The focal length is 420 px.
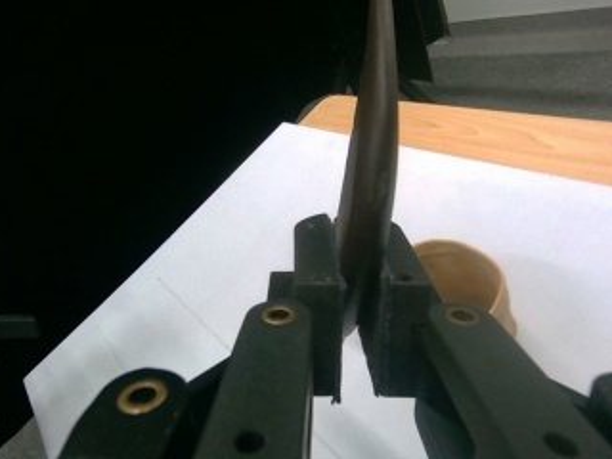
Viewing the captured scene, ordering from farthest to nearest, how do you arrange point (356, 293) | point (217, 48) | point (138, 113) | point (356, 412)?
point (217, 48) → point (138, 113) → point (356, 412) → point (356, 293)

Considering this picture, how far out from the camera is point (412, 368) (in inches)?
3.06

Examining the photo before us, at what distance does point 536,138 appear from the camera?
0.43 meters

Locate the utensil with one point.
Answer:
[370,192]

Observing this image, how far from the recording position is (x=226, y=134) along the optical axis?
4.324 ft

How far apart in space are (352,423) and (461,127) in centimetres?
35.9

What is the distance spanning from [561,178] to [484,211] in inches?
2.71

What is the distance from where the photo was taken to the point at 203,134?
4.142 feet

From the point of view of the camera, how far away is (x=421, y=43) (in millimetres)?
1326

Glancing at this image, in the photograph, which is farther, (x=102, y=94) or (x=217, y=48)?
(x=217, y=48)

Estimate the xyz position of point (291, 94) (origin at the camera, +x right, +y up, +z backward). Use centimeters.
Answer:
(-5.0, 47.1, -145.0)

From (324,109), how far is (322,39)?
94.9 cm

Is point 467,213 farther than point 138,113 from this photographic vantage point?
No

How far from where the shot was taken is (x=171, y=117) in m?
1.18

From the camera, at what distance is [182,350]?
436 mm

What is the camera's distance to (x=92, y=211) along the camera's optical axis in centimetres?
110.0

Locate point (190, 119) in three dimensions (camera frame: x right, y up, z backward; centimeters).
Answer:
(-34.0, 32.3, -122.0)

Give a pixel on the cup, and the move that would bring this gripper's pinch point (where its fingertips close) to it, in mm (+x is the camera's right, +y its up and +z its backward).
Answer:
(467, 278), offset (106, -28, -183)

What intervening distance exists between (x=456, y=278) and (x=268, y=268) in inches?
8.44
